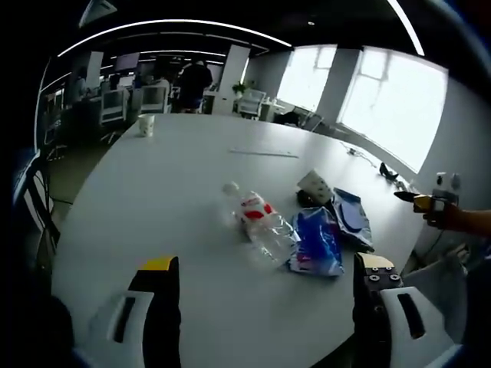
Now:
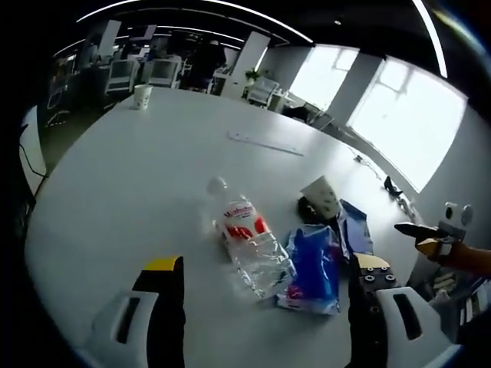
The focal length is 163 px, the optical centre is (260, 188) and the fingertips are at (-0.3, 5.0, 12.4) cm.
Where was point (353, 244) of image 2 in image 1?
[349, 222]
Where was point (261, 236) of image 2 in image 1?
[270, 215]
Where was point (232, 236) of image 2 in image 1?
[249, 218]
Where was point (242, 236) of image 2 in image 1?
[256, 217]
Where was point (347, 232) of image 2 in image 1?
[343, 213]
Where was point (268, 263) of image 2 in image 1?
[279, 236]
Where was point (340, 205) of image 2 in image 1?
[333, 192]
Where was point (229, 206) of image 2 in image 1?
[243, 199]
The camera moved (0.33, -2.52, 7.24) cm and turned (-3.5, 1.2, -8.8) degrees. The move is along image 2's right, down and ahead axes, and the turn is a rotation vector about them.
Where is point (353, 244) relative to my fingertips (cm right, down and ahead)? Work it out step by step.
Same point in image 1: (349, 222)
Lens distortion: too large to triangulate
Depth by eye ≈ 28.3 cm
Right of the camera ≈ 19.2 cm
Down from the camera ≈ 11.4 cm
Offset = (right, down, depth) - fingertips = (19.2, 11.4, 28.3) - (-0.3, 5.0, 12.4) = (19.5, 6.4, 15.9) cm
Between the fingers? no
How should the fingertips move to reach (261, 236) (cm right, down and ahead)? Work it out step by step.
Same point in image 1: (270, 215)
Lens distortion: small
With the camera's turn undone = (270, 215) rotated by (3.5, -1.2, 8.8) degrees = (263, 206)
Shift in y = 206 - 236 = -30 px
Pixels from centre = 206 - 188 = 18 px
Depth = (focal length × move down - pixels from centre × move ahead) / shift = (163 × (-2.52) - 18 × 7.24) / (-30) = (-410.76 - 130.32) / (-30) = -541.08 / (-30) = 18.0 cm
Right of the camera = (x - centre x) × depth / focal length = (261 - 260) × 18.0 / 163 = 0.1 cm
Down from the camera = (y - centre y) × depth / focal length = (236 - 188) × 18.0 / 163 = 5.3 cm
Offset = (right, down, depth) - fingertips = (0.1, 5.3, 18.0) - (-0.3, 5.0, 12.4) = (0.4, 0.3, 5.6) cm
Between the fingers? no
